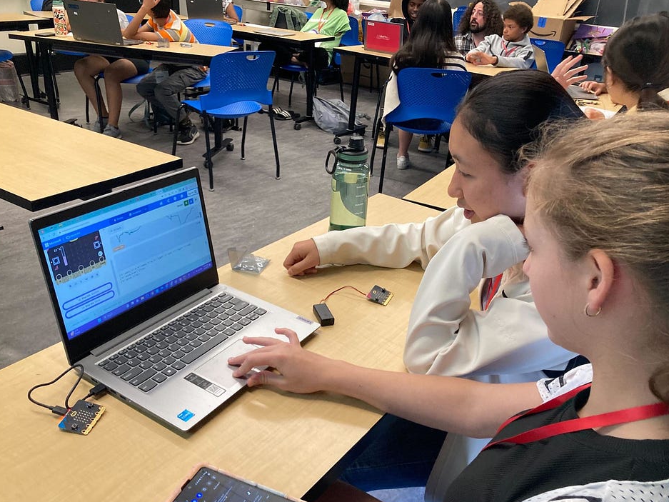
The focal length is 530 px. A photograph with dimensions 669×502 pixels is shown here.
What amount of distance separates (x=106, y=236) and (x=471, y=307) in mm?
740

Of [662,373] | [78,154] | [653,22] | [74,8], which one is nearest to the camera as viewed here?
[662,373]

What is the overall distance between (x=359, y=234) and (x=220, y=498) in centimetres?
72

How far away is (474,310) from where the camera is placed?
101 centimetres

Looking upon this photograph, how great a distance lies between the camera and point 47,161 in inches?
65.4

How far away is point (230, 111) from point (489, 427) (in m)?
3.00

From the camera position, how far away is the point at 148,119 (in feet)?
15.5

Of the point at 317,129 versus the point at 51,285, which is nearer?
the point at 51,285

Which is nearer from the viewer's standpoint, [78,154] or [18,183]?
[18,183]

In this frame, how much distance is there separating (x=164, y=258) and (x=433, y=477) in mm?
654

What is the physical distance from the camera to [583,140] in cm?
59

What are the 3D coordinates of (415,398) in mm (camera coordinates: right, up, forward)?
(129, -234, 848)

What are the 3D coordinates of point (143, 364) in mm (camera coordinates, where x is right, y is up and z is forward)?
(-310, -185, 872)

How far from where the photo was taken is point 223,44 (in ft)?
15.2

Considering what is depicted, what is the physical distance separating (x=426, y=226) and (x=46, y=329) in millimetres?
1623

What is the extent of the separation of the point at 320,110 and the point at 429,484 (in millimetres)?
4398

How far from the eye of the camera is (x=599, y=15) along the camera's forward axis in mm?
5506

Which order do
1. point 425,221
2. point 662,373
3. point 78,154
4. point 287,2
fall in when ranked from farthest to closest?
point 287,2
point 78,154
point 425,221
point 662,373

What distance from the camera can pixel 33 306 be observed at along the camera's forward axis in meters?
2.25

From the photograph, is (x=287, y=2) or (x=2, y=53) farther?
(x=287, y=2)

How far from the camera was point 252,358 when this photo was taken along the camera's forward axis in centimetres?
87

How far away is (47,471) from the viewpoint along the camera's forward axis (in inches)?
27.6

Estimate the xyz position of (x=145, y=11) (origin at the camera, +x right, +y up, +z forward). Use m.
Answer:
(-1.41, 1.78, 3.96)
